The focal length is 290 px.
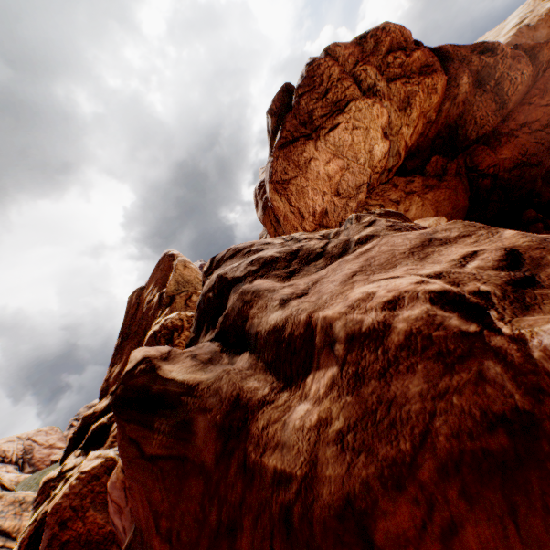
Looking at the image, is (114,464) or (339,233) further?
(114,464)

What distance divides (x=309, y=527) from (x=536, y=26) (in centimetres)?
4704

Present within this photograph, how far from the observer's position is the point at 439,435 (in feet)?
11.3

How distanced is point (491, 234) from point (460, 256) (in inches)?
64.8

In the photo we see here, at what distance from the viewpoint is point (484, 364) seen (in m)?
3.53

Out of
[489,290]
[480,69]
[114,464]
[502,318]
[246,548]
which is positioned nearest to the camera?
[502,318]

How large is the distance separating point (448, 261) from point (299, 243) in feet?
23.9

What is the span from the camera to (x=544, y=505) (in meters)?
2.85

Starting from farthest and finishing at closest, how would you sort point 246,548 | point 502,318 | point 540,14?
1. point 540,14
2. point 246,548
3. point 502,318

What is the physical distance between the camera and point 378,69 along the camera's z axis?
2669 cm

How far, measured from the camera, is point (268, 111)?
33019mm

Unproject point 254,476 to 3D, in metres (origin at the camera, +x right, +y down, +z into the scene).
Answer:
(-0.36, 3.53, 5.13)

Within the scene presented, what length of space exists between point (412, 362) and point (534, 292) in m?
2.03

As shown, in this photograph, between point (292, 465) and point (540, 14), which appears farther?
point (540, 14)

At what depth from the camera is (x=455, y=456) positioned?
3279mm

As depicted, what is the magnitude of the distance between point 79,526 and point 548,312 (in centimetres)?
1850

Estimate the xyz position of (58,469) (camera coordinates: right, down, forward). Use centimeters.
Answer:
(-1204, 1083, 1659)

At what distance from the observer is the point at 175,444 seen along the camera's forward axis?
638cm

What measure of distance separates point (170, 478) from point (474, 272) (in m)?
7.18

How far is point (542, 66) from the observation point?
28570 millimetres

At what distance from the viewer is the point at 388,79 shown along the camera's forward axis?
26.7 metres

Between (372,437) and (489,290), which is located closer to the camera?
(372,437)

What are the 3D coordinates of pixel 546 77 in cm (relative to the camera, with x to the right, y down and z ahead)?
(2801, -2038, 2948)
